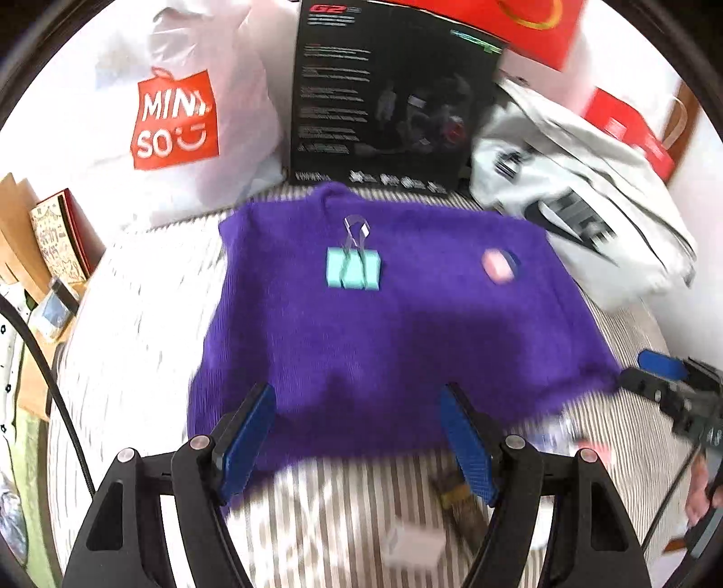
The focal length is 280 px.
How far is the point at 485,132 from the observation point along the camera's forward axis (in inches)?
10.49

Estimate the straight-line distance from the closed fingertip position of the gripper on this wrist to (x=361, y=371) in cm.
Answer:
5.9

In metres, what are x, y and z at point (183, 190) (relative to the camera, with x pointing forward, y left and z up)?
(0.209, 0.167, 0.119)

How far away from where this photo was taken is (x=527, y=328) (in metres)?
0.232

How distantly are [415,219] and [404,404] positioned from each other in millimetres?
176

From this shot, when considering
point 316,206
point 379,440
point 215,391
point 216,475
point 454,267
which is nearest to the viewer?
point 216,475

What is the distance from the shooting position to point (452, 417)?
0.094m

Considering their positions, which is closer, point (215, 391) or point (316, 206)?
point (215, 391)

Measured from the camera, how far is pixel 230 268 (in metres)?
0.186

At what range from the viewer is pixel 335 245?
247mm

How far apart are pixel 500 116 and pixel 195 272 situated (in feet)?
1.206

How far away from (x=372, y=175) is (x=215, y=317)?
24.6 centimetres

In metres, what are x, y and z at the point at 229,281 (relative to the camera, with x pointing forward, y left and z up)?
(0.179, 0.089, 0.023)

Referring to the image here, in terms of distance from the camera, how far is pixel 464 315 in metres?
0.228

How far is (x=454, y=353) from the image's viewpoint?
0.207 m

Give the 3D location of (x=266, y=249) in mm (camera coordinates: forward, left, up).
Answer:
(222, 77, 55)

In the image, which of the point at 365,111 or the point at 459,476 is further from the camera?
the point at 365,111

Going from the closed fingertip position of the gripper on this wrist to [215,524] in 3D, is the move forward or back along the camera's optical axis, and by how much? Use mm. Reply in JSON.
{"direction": "back", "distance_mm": 89}

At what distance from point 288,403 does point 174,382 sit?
0.091 m

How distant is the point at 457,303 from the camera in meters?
0.235

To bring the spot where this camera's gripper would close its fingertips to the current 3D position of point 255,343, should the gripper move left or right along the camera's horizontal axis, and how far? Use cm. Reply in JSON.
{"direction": "left", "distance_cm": 6.9}

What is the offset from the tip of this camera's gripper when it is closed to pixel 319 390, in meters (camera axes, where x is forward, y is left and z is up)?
(0.048, 0.025, -0.016)

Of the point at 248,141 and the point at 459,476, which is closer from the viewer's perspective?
the point at 459,476

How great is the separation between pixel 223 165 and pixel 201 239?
0.080m

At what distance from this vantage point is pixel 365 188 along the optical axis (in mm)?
320

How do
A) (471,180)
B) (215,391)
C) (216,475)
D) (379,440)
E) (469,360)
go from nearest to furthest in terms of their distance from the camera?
(216,475)
(215,391)
(379,440)
(469,360)
(471,180)

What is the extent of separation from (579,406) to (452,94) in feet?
1.128
